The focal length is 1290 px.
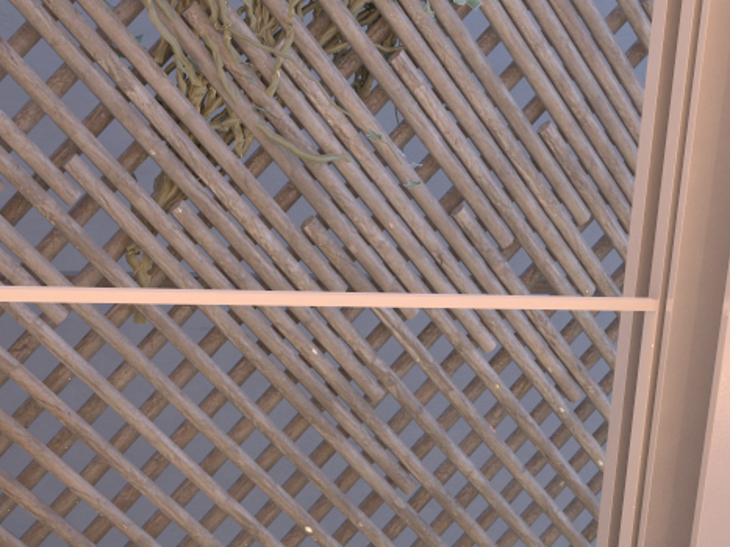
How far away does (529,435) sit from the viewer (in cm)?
273

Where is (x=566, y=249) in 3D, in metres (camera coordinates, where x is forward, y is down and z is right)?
(2.71, -0.05, 0.41)

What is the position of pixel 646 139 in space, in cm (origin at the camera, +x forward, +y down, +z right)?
(106, -10, 22)

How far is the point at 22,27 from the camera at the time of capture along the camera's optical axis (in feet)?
7.64

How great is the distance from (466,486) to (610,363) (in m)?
0.40

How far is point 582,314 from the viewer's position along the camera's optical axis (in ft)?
9.00

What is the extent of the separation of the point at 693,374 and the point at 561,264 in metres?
1.71

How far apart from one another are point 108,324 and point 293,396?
0.36 m

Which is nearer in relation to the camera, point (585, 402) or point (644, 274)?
point (644, 274)

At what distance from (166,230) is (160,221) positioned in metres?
0.02

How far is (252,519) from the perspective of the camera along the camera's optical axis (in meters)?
2.50

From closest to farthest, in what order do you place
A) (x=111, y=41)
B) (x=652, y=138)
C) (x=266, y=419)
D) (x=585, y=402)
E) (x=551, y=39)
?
(x=652, y=138)
(x=111, y=41)
(x=266, y=419)
(x=551, y=39)
(x=585, y=402)

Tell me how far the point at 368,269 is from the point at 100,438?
59cm

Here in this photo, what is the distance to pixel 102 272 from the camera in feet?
7.71

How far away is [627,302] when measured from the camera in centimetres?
102

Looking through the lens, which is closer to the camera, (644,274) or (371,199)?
(644,274)

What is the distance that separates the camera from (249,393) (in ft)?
12.9

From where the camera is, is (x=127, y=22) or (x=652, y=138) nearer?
(x=652, y=138)

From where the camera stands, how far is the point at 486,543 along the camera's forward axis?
107 inches

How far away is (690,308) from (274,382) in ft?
5.08

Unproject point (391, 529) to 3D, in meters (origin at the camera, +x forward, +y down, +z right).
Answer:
(2.69, 0.52, 0.05)

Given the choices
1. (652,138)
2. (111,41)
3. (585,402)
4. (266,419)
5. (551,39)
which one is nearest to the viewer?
(652,138)

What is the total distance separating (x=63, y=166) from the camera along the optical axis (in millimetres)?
2315
